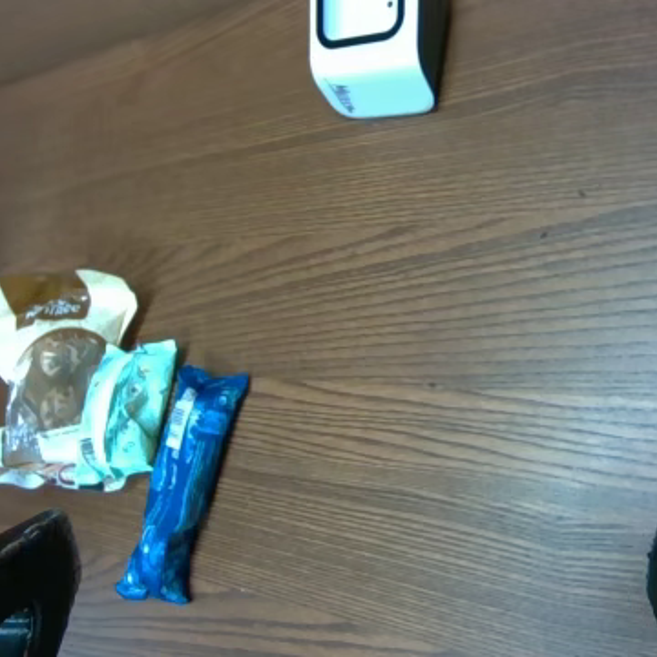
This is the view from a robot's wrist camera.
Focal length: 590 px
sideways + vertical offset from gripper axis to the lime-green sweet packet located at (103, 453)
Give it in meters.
The sideways and vertical offset from the gripper's axis to the lime-green sweet packet located at (103, 453) is 0.211 meters to the left and 0.223 meters down.

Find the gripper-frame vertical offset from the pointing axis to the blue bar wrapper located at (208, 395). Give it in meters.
For the arm to point straight at the blue bar wrapper located at (208, 395), its up/down shift in gripper coordinates is 0.174 meters down.

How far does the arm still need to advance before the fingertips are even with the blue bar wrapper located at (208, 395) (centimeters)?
The blue bar wrapper located at (208, 395): 33.2 centimeters.

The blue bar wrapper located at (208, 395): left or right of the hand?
For the blue bar wrapper located at (208, 395), it's left.

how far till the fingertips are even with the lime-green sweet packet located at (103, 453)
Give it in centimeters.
Roughly 32.0 centimeters.

